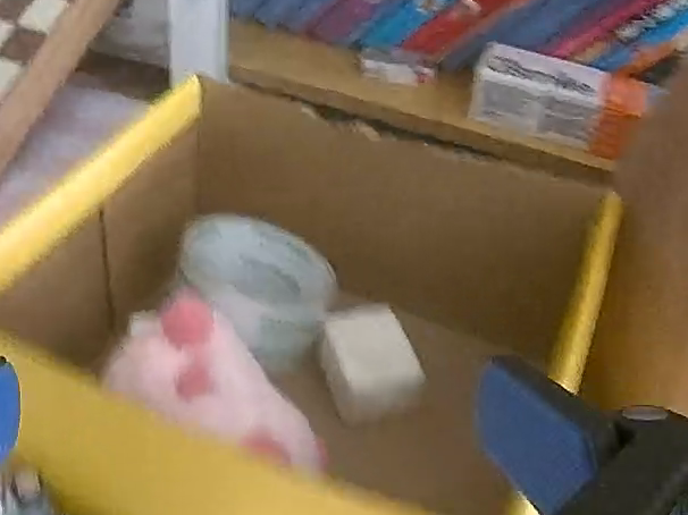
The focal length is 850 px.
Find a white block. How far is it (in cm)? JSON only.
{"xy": [370, 360], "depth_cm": 41.3}
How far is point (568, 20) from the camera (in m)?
0.574
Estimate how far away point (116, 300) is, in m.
0.453
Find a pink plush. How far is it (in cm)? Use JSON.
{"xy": [217, 377], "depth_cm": 35.1}
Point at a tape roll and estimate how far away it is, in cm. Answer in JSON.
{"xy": [262, 280], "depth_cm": 43.5}
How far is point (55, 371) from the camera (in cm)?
29.2
